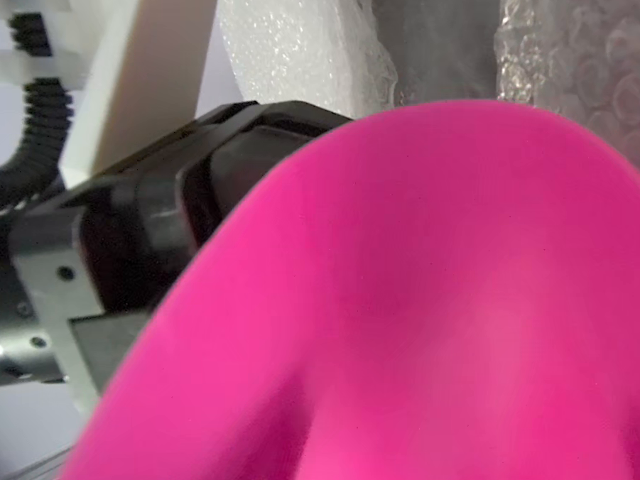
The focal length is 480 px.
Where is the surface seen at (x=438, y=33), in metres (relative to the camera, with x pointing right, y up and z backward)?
(0.040, 0.066, -0.153)

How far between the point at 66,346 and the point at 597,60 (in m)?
0.139

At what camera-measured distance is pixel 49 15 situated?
0.143 meters

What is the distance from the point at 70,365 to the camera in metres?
0.137

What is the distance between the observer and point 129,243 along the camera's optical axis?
13.1 cm

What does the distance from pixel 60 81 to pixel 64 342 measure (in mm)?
64

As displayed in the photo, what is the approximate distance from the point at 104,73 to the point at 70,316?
5.2cm

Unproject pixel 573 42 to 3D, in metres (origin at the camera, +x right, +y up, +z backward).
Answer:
(0.060, 0.044, -0.100)

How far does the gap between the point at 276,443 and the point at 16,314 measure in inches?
3.42

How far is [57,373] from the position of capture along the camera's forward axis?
0.147m

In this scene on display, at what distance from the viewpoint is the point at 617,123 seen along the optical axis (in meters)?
0.097

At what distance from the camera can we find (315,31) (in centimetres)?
23.5

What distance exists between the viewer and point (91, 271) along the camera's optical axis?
126 millimetres

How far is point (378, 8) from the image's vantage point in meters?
0.186

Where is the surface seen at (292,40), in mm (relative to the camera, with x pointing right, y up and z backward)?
(-14, 105, -271)

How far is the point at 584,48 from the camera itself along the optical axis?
9.7 cm
